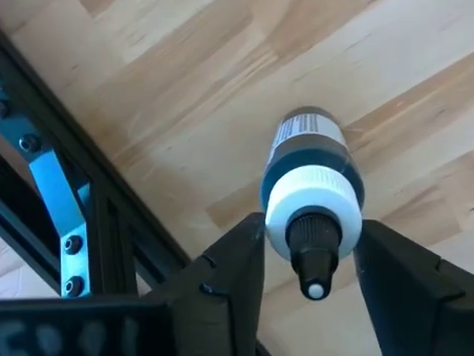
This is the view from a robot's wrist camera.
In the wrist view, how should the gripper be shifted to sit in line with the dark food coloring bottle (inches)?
left: 0.1 inches and up: 0.8 inches
